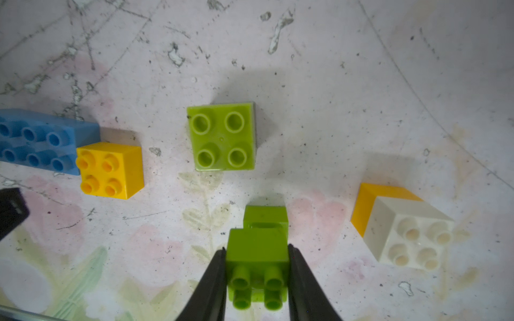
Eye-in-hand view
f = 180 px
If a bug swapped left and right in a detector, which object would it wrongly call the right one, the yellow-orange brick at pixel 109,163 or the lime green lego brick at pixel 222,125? the yellow-orange brick
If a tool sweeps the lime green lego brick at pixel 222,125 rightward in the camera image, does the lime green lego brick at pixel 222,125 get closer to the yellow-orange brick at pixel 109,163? no
